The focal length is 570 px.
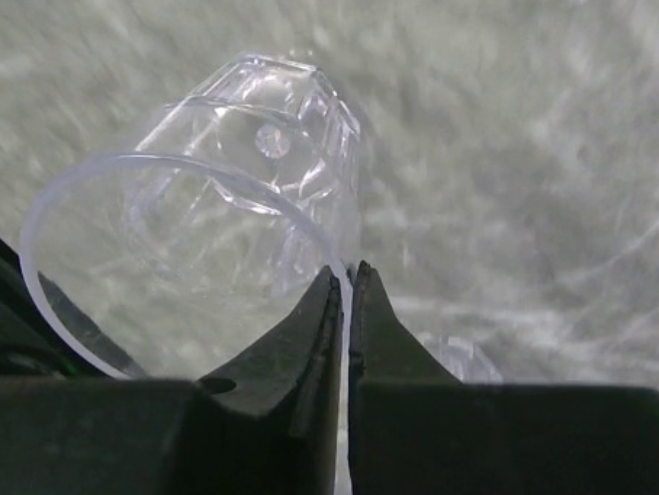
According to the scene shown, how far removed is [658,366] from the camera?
26.5 cm

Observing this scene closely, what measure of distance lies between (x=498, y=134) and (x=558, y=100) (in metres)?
0.026

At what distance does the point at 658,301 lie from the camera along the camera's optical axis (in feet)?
0.811

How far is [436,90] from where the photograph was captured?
21.8 cm

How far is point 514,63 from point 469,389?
0.200 metres

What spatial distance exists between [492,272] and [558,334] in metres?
0.047

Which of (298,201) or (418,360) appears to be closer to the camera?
(418,360)

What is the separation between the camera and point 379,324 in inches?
4.02

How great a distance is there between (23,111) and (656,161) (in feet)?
0.881

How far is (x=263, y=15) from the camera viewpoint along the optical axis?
0.707ft

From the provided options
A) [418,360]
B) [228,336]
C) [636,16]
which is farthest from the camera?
[228,336]

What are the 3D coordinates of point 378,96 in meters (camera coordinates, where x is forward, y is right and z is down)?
(0.223, 0.019, -0.060)

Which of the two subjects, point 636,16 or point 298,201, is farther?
point 298,201

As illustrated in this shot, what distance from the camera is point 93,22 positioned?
0.229 metres

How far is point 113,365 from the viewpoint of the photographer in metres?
0.328

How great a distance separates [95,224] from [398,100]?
159 mm

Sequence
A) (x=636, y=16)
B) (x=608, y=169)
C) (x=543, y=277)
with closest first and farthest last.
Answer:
(x=636, y=16) → (x=608, y=169) → (x=543, y=277)

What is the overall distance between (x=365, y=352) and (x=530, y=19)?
16.2cm

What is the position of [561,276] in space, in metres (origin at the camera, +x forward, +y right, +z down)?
(0.250, 0.104, 0.013)

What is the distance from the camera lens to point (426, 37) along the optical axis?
0.684ft

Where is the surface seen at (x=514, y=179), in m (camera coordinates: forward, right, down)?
(0.230, 0.077, -0.028)

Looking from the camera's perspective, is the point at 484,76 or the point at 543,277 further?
the point at 543,277

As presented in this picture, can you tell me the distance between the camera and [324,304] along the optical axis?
0.114 metres
